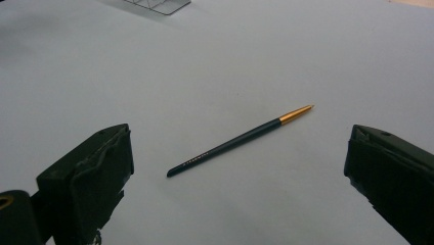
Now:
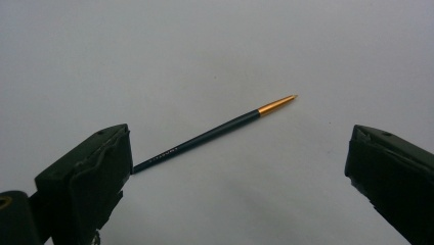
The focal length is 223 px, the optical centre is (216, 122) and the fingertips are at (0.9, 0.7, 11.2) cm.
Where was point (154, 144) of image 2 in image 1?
[186, 151]
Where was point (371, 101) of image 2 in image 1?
[382, 109]
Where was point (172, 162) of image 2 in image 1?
[204, 166]
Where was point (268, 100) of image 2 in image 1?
[288, 110]
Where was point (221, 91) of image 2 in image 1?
[244, 104]
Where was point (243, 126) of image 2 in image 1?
[266, 133]
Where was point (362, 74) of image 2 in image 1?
[372, 86]
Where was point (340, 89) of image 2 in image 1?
[352, 99]
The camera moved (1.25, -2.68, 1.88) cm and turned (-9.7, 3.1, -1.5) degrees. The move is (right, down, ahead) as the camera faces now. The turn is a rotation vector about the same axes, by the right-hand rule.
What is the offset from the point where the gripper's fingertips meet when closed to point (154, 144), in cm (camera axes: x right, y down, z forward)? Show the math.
Same point in image 1: (186, 151)
Lens distortion: small
Without the rotation = (186, 151) rotated by (9.7, -3.1, 1.5) degrees = (174, 112)
Disparity in y = 112 - 144 = -32 px
Pixels from centre = 112 - 122 = -10 px
Depth = (focal length * move down - pixels from centre * move ahead) / disparity = (223 * (-2.68) - (-10) * 1.88) / (-32) = (-597.64 - (-18.8)) / (-32) = -578.84 / (-32) = 18.1 cm
Right of the camera = (x - centre x) * depth / focal length = (154 - 216) * 18.1 / 223 = -5.0 cm
Down from the camera = (y - centre y) * depth / focal length = (144 - 122) * 18.1 / 223 = 1.8 cm
From the fingertips = (right, down, depth) - fingertips = (-5.0, 1.8, 18.1) - (0.9, 0.7, 11.2) = (-5.9, 1.1, 6.9) cm
If I closed now, would that point be between the fingertips? no
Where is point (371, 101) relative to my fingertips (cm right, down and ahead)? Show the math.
Same point in image 1: (382, 109)
Lens distortion: small
Without the rotation = (382, 109) rotated by (9.7, -3.1, 1.5) degrees = (368, 76)
Disparity in y = 76 - 101 = -25 px
Pixels from centre = 76 - 122 = -46 px
Depth = (focal length * move down - pixels from centre * move ahead) / disparity = (223 * (-2.68) - (-46) * 1.88) / (-25) = (-597.64 - (-86.48)) / (-25) = -511.16 / (-25) = 20.4 cm
Right of the camera = (x - centre x) * depth / focal length = (371 - 216) * 20.4 / 223 = 14.2 cm
Down from the camera = (y - centre y) * depth / focal length = (101 - 122) * 20.4 / 223 = -1.9 cm
From the fingertips = (right, down, depth) - fingertips = (14.2, -1.9, 20.4) - (0.9, 0.7, 11.2) = (13.3, -2.6, 9.2) cm
If I closed now, would that point be between the fingertips? no
